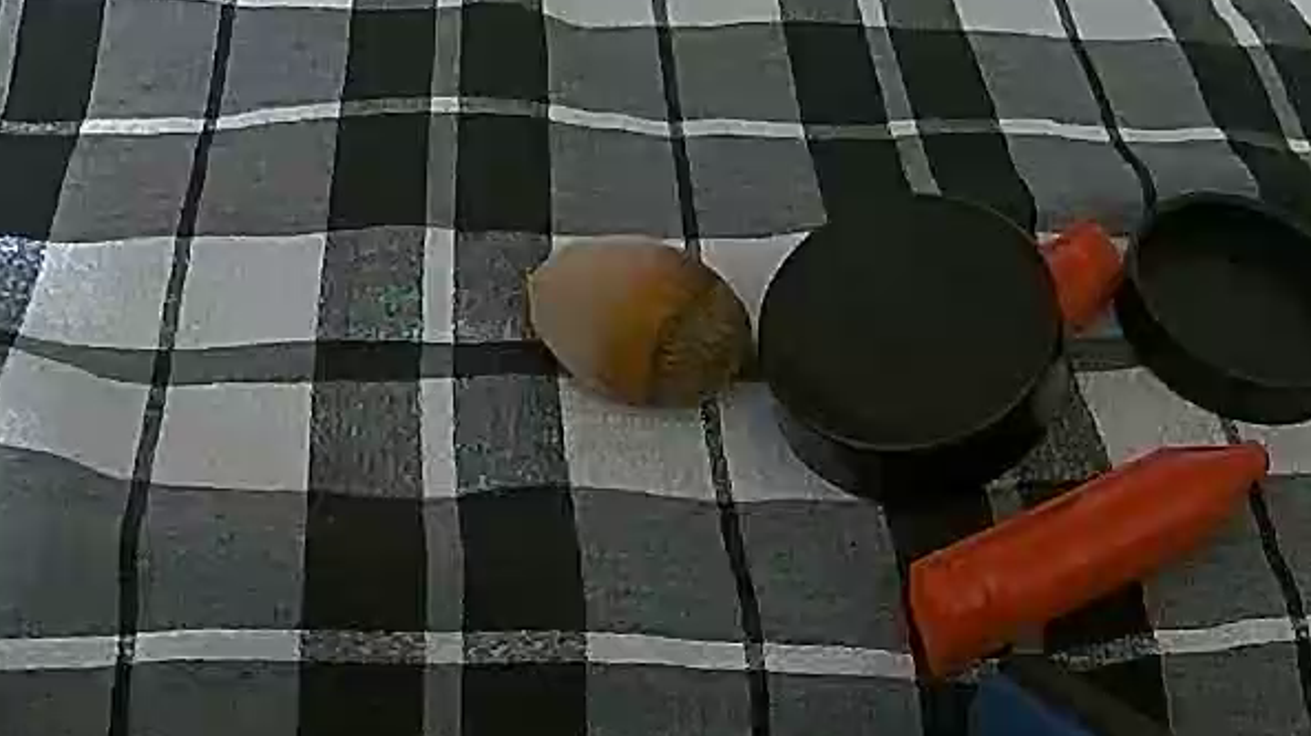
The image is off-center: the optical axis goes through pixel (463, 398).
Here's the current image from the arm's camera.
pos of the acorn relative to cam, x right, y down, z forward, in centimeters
(2.1, 0.4, 17.3)

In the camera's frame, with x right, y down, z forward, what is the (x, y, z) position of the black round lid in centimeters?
(5.0, 0.7, 17.1)

